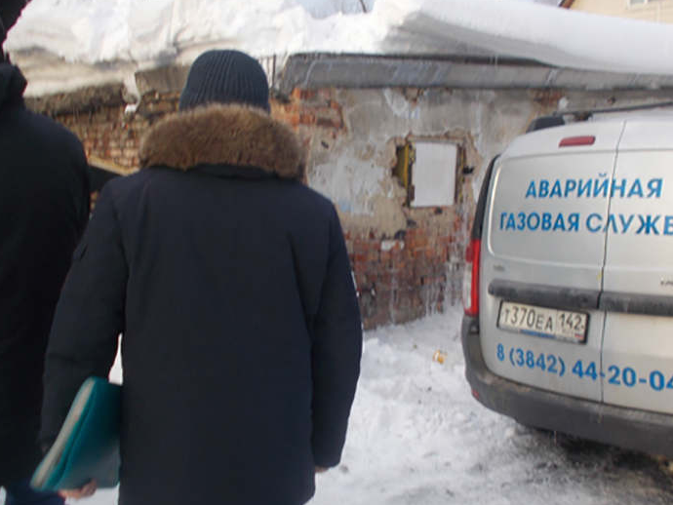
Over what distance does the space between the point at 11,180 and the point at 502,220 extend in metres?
2.49

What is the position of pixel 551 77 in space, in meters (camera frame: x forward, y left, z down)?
(6.82, -1.90, -1.54)

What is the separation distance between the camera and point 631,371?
317cm

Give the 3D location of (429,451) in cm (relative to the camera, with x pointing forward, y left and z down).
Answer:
(412, -51, 109)

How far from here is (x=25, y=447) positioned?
1.98 meters

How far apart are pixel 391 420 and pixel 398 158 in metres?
2.40

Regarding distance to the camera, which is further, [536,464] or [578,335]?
[536,464]

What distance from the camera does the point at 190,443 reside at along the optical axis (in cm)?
165

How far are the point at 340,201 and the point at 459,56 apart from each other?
1.48 meters

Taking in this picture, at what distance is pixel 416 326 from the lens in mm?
6319

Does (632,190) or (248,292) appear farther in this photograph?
(632,190)

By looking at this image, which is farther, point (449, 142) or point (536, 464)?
point (449, 142)

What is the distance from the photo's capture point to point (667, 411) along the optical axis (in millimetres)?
3083

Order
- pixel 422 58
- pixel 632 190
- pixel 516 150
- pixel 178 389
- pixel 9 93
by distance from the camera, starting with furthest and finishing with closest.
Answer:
pixel 422 58, pixel 516 150, pixel 632 190, pixel 9 93, pixel 178 389

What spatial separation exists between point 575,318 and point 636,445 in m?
0.59

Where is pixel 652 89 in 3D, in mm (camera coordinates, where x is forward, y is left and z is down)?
(7966, -3254, -1679)

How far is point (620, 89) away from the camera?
25.0ft

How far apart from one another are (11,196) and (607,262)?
7.88 ft

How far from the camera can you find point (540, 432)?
4341 mm

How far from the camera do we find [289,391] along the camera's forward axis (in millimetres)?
1757

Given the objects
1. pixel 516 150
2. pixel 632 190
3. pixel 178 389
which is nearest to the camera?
pixel 178 389

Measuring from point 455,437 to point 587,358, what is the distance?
3.99 ft

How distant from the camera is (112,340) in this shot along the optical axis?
5.50 feet
